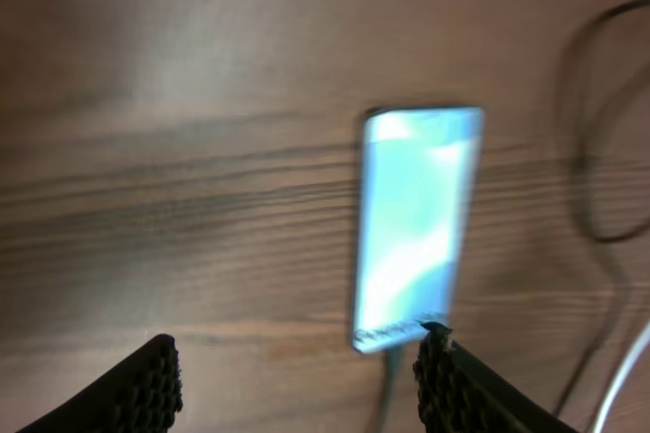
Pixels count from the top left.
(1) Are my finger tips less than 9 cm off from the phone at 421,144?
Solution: No.
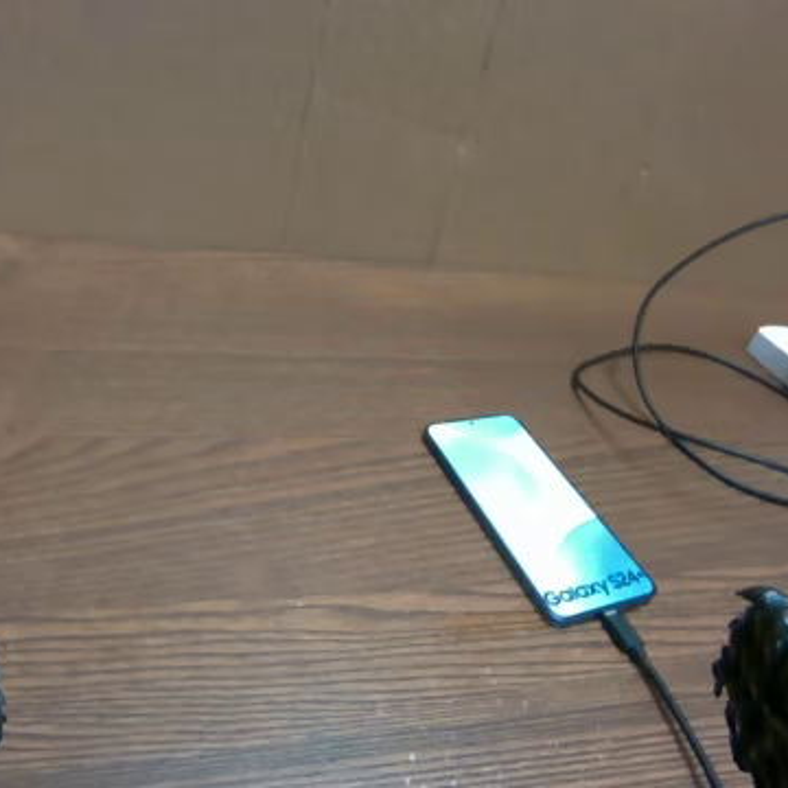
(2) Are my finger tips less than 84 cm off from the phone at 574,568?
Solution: Yes.
